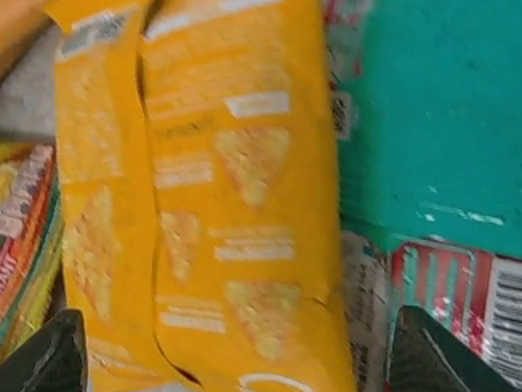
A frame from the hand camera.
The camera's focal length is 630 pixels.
Input: Dragging a cursor across the photo from the right edge to the left edge, which would it pass first, the teal packet at (477, 80) or the yellow-orange packet at (205, 192)?
Output: the teal packet
Input: In top-left-origin pixel coordinates, would checking whether the y of the teal packet at (477, 80) exceeds the y of the yellow-orange packet at (205, 192) return true?
Output: no
Input: If the arm picks up objects in order from the left of the image to the right, which does it grab first, the yellow-orange packet at (205, 192) or the teal packet at (477, 80)?
Output: the yellow-orange packet
